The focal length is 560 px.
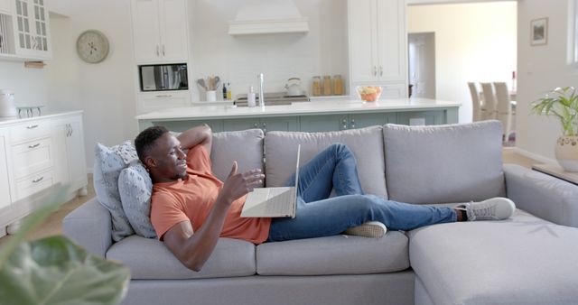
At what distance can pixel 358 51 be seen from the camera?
6.80m

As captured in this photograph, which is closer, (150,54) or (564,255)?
(564,255)

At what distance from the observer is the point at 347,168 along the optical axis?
2.73 meters

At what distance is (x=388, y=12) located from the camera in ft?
22.1

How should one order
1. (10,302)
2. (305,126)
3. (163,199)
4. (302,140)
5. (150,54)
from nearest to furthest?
(10,302) < (163,199) < (302,140) < (305,126) < (150,54)

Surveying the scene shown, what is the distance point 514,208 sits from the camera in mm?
2500

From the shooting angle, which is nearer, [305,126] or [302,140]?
[302,140]

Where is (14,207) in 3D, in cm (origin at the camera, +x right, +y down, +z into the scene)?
(-219, 44, 448)

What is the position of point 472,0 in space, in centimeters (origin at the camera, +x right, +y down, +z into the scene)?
(226, -187, 688)

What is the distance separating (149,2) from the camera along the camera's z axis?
671cm

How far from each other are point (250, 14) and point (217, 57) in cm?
74

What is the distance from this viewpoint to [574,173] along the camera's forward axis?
9.51ft

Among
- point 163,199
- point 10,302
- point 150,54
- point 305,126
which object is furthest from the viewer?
point 150,54

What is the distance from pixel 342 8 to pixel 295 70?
1.00 meters

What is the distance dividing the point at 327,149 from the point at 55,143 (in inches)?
137

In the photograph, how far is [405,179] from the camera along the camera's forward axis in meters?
2.91

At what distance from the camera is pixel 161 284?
2.33m

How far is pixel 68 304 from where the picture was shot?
32 centimetres

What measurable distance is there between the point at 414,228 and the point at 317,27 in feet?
17.0

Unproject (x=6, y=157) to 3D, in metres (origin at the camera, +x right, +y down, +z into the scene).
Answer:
(-2.21, 0.04, 4.38)

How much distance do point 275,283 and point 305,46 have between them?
17.5ft

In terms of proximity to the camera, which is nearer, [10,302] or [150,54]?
[10,302]

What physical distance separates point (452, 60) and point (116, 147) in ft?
27.8
